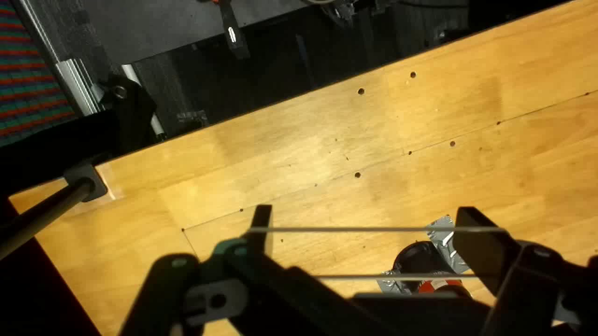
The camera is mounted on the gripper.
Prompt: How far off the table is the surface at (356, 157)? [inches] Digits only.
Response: 0.0

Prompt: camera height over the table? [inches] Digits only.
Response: 20.2

